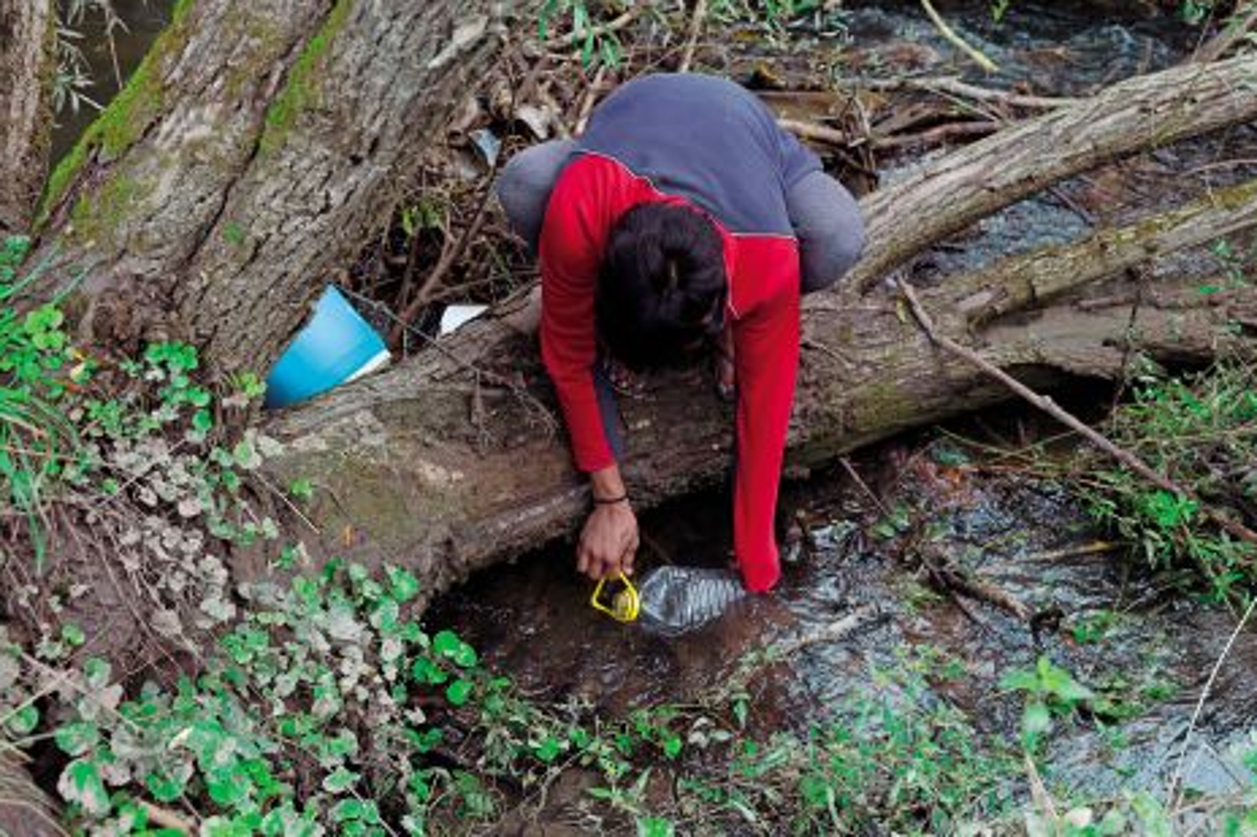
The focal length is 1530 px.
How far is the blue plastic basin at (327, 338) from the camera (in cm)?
330.1
